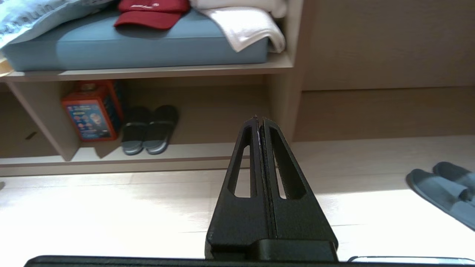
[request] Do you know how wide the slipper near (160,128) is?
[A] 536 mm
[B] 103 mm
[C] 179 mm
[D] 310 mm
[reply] B
